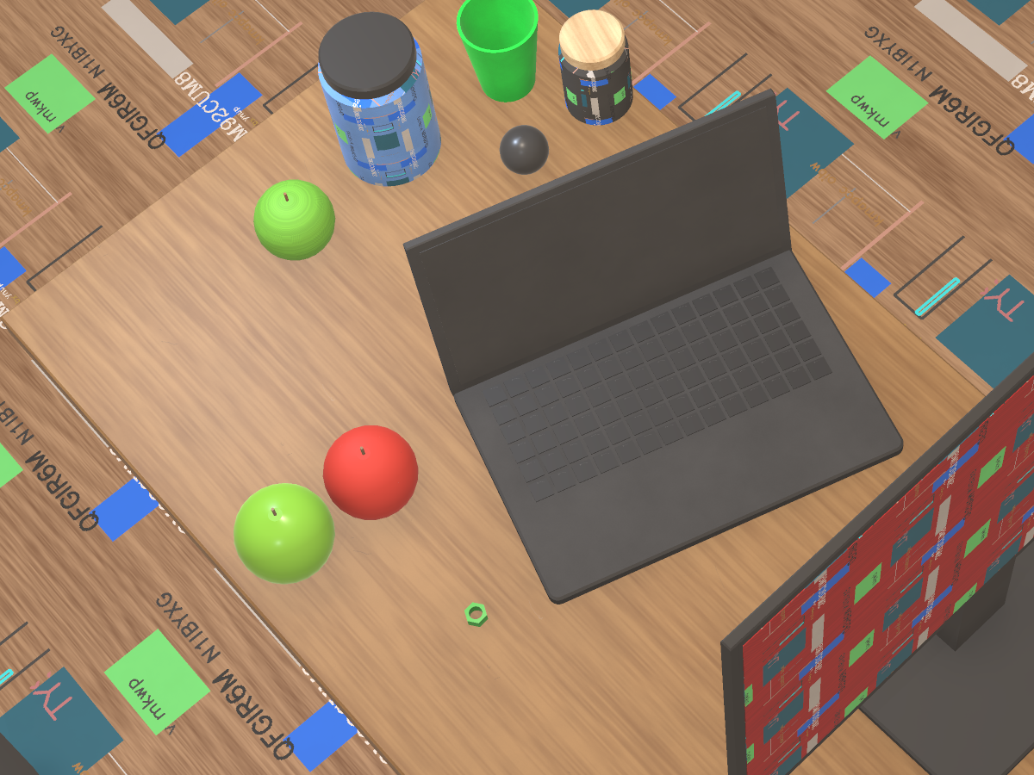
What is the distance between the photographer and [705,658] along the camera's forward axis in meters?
1.715

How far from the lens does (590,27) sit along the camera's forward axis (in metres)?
1.881

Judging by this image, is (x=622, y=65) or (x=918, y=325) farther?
(x=918, y=325)

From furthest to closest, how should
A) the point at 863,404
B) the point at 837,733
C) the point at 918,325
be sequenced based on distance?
the point at 918,325 > the point at 863,404 > the point at 837,733

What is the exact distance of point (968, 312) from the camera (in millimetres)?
2705

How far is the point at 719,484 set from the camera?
1.768 m

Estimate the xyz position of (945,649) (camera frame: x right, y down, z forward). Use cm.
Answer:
(32.5, 19.9, 168.8)

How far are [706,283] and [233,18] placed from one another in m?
1.359

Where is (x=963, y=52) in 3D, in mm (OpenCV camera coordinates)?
(578, -433, 2879)

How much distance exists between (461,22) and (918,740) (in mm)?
720

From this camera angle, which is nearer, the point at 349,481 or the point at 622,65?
the point at 349,481

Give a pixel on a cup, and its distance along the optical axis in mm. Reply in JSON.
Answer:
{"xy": [501, 45], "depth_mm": 1978}

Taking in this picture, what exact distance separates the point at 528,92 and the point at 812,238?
34.67 inches

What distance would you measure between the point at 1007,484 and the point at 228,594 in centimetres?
139.5

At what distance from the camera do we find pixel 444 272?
171.4 cm

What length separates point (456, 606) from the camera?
1.755 meters

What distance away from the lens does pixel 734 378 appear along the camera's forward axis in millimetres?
1810

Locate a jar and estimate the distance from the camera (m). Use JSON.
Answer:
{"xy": [595, 67], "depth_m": 1.873}

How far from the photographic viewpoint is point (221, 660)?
8.508 ft
